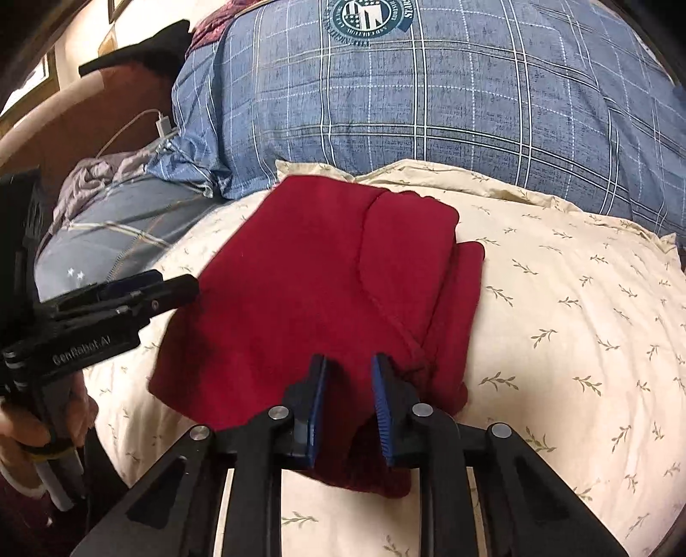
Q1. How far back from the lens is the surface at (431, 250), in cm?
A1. 16 cm

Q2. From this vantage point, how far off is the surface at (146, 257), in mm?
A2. 377 mm

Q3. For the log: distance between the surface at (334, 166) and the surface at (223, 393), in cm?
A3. 38 cm

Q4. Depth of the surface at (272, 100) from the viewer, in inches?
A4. 15 in

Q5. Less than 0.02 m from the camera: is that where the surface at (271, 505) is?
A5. no

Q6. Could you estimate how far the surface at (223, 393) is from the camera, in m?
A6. 0.12 m

